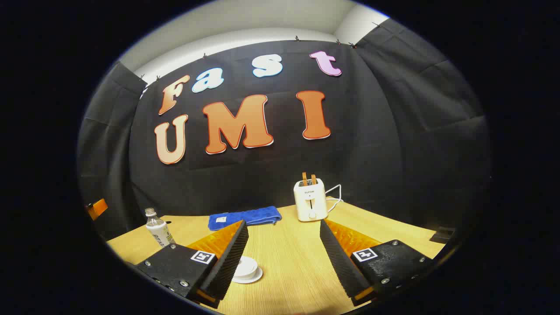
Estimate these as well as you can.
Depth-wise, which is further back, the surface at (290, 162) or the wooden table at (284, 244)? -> Probably the surface at (290, 162).
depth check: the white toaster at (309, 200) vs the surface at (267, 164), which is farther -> It would be the surface at (267, 164).
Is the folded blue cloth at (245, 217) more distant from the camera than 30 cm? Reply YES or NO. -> YES.
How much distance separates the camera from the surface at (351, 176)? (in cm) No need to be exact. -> Approximately 83 cm.
